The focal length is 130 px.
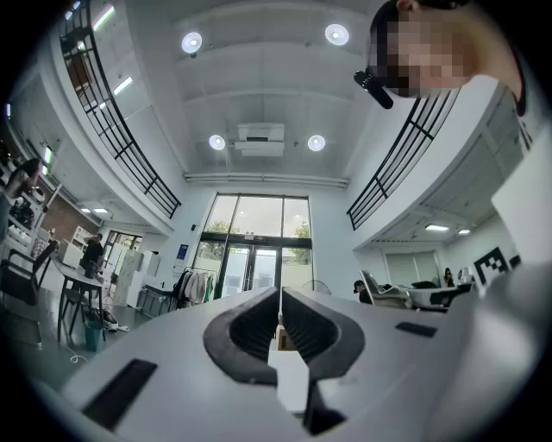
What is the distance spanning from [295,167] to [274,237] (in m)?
3.205

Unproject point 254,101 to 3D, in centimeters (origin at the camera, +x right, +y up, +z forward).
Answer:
(-76.6, 401.8, 340.9)

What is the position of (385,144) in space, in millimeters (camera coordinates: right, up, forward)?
(2732, 1931, 2425)

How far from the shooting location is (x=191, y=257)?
353.0 centimetres

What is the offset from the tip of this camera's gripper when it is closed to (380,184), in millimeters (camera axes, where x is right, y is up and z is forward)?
(2570, 972, 2575)

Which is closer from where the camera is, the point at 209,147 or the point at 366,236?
the point at 366,236

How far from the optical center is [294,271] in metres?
3.623

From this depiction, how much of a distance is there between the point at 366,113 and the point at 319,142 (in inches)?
69.51

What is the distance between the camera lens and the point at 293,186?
492.0 centimetres

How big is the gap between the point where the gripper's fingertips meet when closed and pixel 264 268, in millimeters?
3844

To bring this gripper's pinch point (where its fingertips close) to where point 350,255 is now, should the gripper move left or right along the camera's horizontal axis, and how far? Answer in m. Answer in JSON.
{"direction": "right", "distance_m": 2.205}

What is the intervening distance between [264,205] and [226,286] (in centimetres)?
303.8

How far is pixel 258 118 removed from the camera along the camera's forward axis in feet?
12.764

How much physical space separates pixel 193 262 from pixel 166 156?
149.72 inches

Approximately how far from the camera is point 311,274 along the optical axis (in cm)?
357.1

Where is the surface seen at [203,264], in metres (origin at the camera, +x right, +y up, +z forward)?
(-2.365, -1.388, 3.675)

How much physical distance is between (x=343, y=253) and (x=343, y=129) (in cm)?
432.0

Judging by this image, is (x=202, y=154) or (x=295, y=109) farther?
(x=202, y=154)

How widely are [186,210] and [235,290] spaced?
134.80 inches

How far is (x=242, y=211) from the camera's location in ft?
15.452

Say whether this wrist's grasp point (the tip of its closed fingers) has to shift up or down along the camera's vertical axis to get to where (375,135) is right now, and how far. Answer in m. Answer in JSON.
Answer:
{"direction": "up", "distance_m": 2.498}

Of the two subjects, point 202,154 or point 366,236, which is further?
point 202,154

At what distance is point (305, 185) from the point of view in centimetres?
490.8

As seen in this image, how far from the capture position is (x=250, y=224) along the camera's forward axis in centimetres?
444.5

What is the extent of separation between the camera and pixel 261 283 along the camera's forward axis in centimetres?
345.2
